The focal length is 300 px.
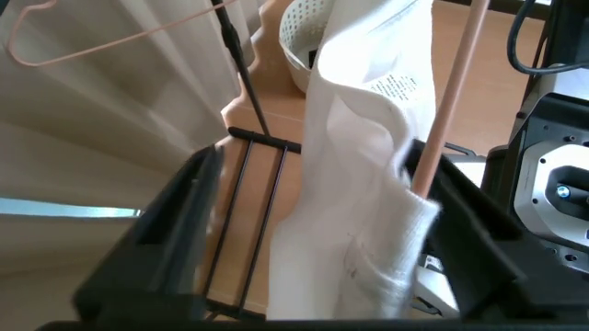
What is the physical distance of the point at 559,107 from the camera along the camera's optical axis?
43.5 centimetres

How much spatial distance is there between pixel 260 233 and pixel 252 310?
31.5cm

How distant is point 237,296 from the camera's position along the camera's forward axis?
1244 millimetres

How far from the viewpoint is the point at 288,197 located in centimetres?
131.2

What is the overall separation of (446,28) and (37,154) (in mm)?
1632

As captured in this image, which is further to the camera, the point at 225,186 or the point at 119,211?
the point at 225,186

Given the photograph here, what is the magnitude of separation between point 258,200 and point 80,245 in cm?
75.8

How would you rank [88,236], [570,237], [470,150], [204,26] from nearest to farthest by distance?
[570,237], [88,236], [204,26], [470,150]

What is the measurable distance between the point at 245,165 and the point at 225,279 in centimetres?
49.2

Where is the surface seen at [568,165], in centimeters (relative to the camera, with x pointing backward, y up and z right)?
(-41.6, 0.0, 38.8)

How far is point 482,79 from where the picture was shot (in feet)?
4.48

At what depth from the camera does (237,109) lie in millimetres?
1406

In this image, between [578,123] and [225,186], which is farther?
[225,186]

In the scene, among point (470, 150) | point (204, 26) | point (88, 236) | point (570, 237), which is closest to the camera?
point (570, 237)

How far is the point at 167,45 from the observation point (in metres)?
0.74

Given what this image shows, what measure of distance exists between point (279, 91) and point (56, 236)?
1.03m

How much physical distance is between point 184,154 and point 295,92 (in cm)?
59.6

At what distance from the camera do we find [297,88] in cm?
138.5

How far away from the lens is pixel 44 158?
49.0 centimetres

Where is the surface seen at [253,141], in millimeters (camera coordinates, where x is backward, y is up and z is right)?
(-1369, 113, -174)

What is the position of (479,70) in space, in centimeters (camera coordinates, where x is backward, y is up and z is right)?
(-137.6, 44.3, 86.9)

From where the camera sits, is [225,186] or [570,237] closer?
[570,237]

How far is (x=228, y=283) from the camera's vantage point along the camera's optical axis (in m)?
1.26
